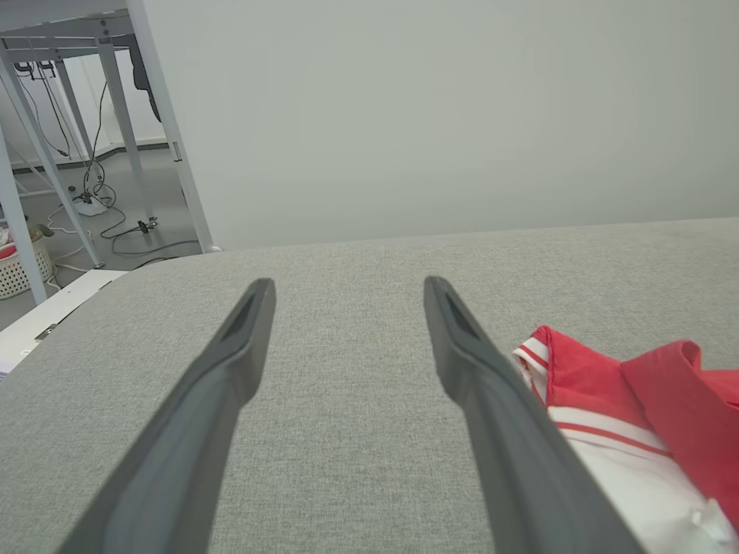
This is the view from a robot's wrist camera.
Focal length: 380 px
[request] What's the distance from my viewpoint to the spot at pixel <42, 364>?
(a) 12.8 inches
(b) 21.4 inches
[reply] a
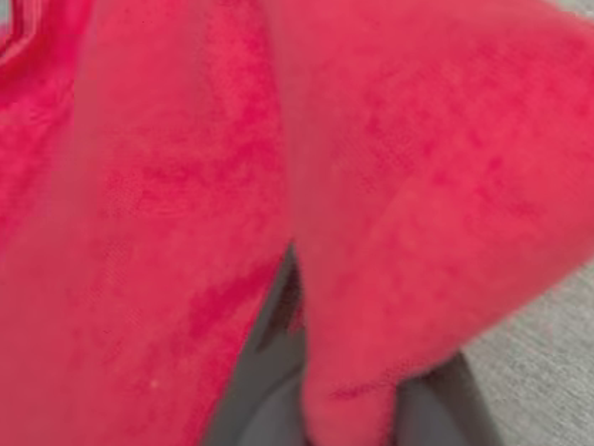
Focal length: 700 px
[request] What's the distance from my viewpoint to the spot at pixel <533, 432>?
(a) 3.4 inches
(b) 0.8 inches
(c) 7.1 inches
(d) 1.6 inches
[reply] c
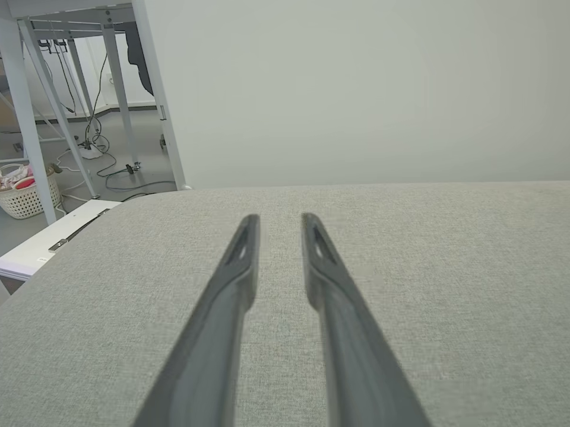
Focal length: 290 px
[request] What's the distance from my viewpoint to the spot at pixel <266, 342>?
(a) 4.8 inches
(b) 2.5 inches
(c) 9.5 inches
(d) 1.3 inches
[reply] c
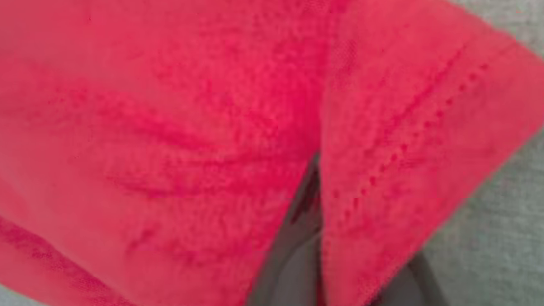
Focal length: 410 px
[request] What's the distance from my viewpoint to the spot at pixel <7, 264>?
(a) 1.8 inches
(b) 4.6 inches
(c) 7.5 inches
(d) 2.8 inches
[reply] c
